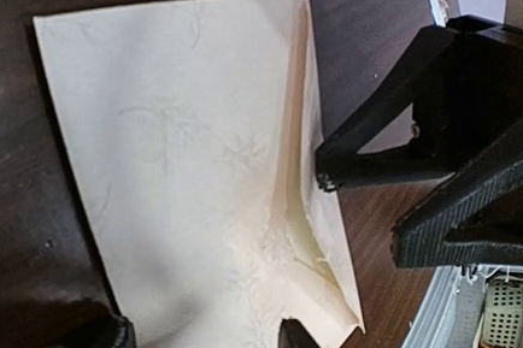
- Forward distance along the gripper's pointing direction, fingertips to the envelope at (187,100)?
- 4.4 cm.
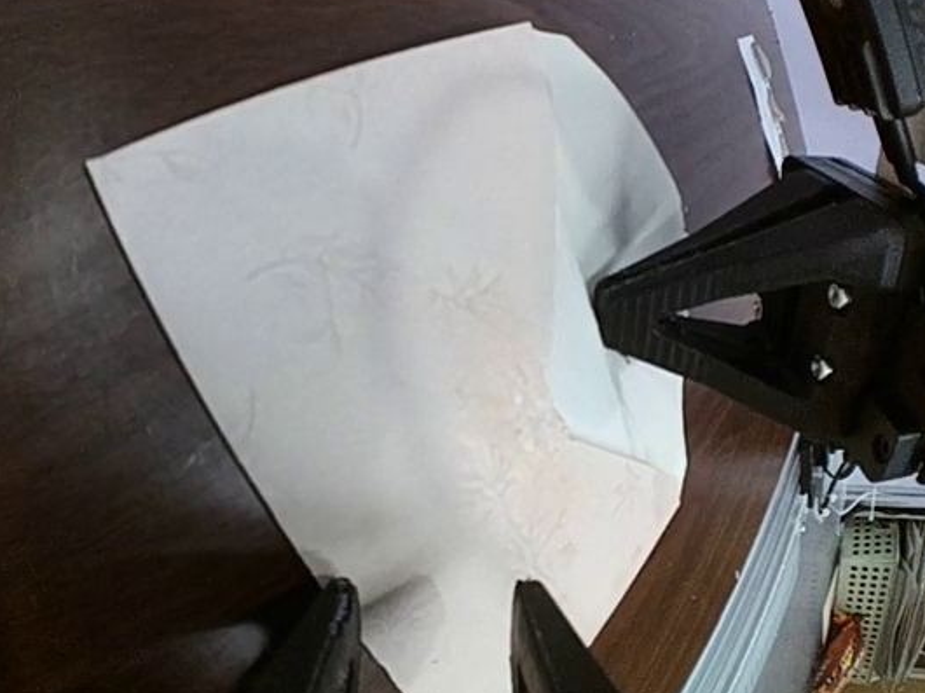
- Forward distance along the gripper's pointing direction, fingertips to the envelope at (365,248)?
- 3.5 cm.
